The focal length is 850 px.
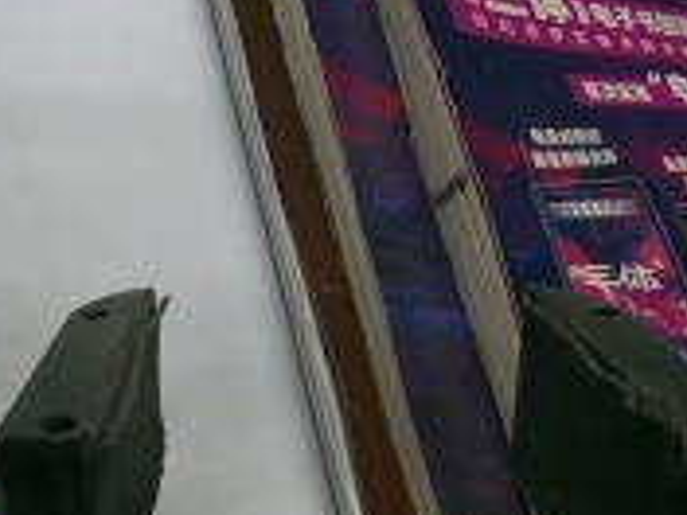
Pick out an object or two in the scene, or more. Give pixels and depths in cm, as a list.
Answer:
- top cover (638, 193): 21.7 cm

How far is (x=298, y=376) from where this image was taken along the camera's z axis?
164mm

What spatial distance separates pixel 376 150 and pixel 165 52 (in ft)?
0.173

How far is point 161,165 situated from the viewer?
17.4cm

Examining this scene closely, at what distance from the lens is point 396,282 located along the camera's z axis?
0.565 ft

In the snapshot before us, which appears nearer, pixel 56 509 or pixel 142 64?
pixel 56 509

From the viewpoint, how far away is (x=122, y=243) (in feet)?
0.524

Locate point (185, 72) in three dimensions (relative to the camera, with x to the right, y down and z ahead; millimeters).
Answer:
(-36, -42, 191)

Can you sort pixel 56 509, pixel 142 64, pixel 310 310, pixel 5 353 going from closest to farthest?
pixel 56 509 → pixel 5 353 → pixel 310 310 → pixel 142 64

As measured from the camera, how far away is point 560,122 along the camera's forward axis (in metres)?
0.215

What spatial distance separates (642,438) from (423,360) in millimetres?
89

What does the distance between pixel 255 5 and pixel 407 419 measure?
10.5 cm

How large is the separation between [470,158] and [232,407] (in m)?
0.079

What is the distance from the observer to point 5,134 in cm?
15.9

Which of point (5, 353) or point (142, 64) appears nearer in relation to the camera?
point (5, 353)

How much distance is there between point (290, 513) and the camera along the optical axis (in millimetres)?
148

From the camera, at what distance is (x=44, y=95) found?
0.552 feet

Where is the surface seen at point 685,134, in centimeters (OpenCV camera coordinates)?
(9.3, -3.4, 24.3)
